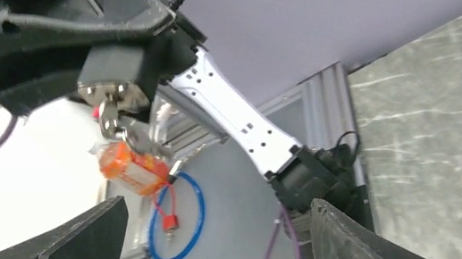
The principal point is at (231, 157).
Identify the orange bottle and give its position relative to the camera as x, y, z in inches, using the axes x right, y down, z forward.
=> (-8.6, 1.2, 35.2)
